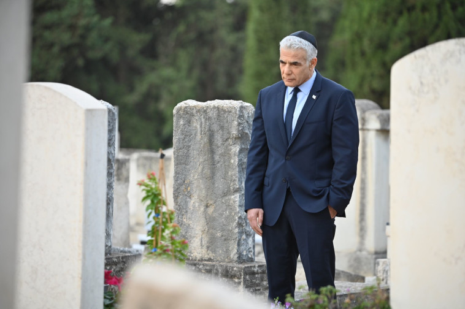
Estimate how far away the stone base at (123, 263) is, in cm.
1032.4
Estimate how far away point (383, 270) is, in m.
13.000
